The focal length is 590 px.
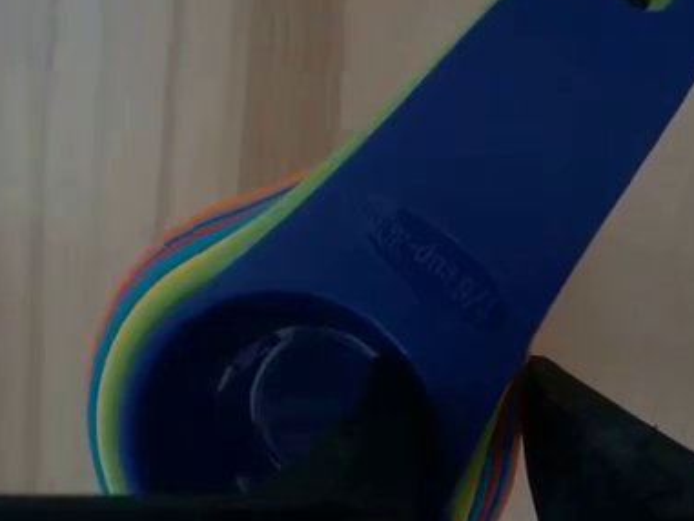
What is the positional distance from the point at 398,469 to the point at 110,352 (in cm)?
5.4

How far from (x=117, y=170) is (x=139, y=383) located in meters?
0.099

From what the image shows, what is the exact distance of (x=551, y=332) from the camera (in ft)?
0.474

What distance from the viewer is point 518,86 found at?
0.082 metres

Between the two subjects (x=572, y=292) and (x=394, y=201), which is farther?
(x=572, y=292)

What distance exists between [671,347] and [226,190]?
0.404 ft

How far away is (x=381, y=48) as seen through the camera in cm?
15.3

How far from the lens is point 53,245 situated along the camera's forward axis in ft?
0.598

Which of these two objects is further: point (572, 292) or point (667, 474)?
point (572, 292)

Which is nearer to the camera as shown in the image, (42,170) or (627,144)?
(627,144)

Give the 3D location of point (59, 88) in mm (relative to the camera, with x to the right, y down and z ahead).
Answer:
(-79, -48, 179)

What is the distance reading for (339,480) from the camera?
0.201ft

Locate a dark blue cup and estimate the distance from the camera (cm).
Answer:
(445, 265), 7.9 cm

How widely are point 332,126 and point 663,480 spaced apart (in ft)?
0.397

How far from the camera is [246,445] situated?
0.321 ft

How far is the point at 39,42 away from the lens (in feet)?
0.589

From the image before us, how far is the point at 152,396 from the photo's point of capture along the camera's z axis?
93mm

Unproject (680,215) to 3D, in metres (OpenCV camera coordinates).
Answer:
(0.081, -0.011, 0.134)
